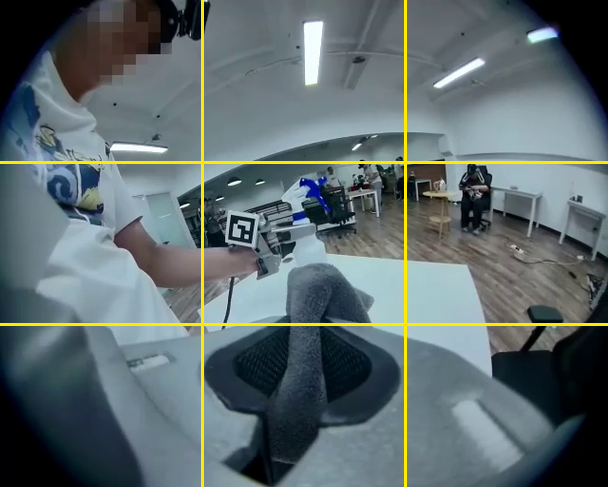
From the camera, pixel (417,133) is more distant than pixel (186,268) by two hundred thirty-nine centimetres.
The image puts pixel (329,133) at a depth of two hundred seventy-six centimetres.
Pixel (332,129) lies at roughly two hundred seventy-two centimetres from the camera.
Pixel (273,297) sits fifty-two centimetres from the camera.
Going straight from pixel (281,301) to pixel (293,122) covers three hundred sixty-five centimetres.
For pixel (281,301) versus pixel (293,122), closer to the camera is pixel (281,301).
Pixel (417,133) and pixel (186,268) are four hundred ninety-nine centimetres apart.
